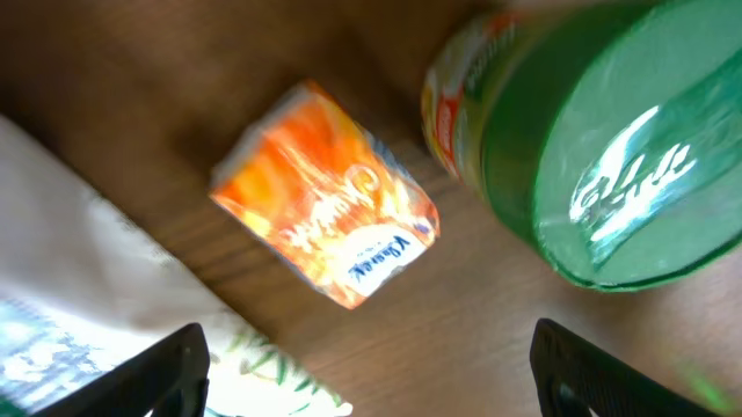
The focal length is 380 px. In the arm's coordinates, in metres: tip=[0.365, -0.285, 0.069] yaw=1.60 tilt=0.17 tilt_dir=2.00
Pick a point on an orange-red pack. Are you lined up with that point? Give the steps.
Orange-red pack: at (313, 183)
Going straight down, the gripper lands at: (349, 245)
Gap right in the image ≈ -0.013 m
Gap up in the image ≈ 0.025 m
Image right, in the arm's axes = (cos(yaw), sin(yaw)) = (cos(1.60), sin(1.60)) = (-0.029, 1.000)
Image up, in the arm's axes = (-sin(yaw), cos(yaw)) = (-1.000, -0.029)
Move = gap right × image right + gap up × image up = -0.013 × (-0.029, 1.000) + 0.025 × (-1.000, -0.029) = (-0.025, -0.014) m
Target = tip + move = (0.365, -0.285) + (-0.025, -0.014) = (0.340, -0.299) m
Length of the move = √((-0.025)² + (-0.014)²) = 0.029 m
Lined up (within 0.02 m)? 0.029 ≥ 0.02, so no
